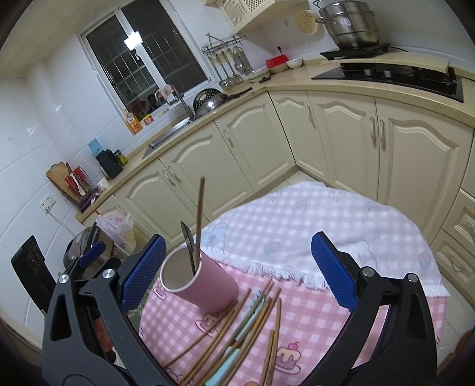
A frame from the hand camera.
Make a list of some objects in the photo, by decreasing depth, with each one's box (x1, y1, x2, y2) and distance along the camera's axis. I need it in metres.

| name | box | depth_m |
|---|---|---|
| white bowl | [247, 68, 270, 83] | 1.447 |
| red box | [266, 55, 289, 68] | 1.396 |
| white bowl | [270, 63, 289, 74] | 1.392 |
| white bowl | [286, 57, 303, 69] | 1.296 |
| white plastic bag | [96, 207, 136, 255] | 1.033 |
| wooden chopstick | [210, 278, 274, 368] | 0.263 |
| pink cup | [159, 246, 238, 312] | 0.231 |

